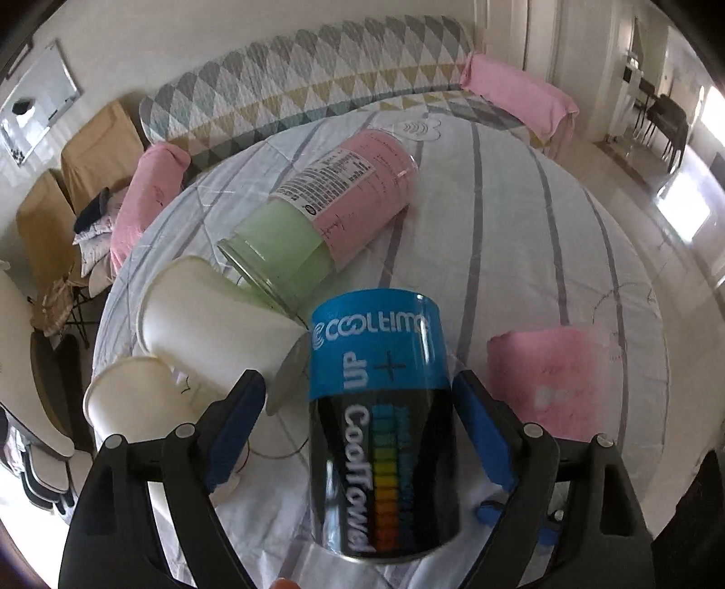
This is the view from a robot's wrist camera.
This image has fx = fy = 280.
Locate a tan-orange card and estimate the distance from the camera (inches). I can't find the tan-orange card in this picture.
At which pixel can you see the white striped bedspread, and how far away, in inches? (497, 236), 7 inches
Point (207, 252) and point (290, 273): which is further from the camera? Point (207, 252)
